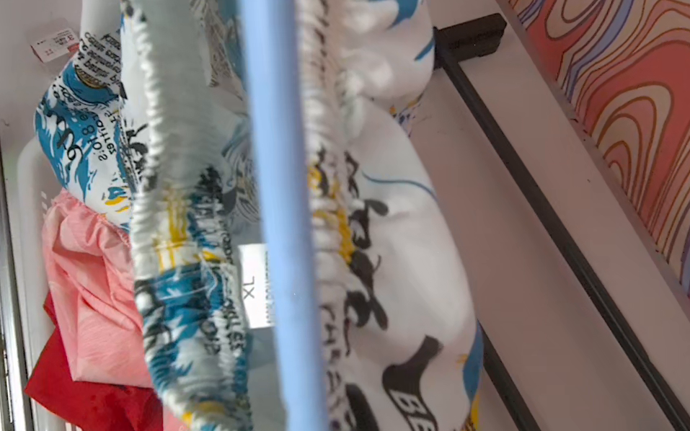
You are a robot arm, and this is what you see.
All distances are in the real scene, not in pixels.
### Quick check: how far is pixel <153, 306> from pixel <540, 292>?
I get 529 mm.

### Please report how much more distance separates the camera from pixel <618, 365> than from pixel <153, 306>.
That's about 428 mm.

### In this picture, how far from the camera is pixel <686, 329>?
Approximately 572 mm.

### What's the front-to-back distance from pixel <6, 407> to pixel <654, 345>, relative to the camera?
Just about 132 mm.

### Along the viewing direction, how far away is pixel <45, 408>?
Approximately 321 mm.

